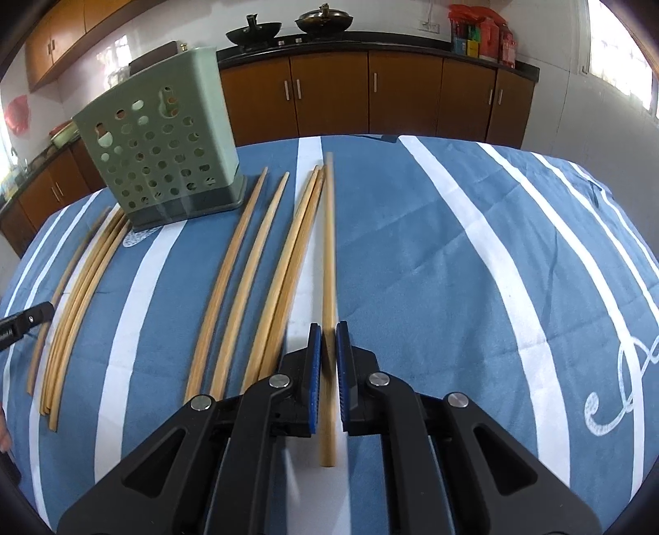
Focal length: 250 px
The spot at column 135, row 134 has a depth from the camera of 5.3 inches.
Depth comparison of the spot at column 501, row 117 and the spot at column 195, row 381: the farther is the spot at column 501, row 117.
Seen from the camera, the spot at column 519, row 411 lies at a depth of 3.5 inches.
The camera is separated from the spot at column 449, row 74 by 38.0 inches.
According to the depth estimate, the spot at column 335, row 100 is 42.9 inches from the camera.
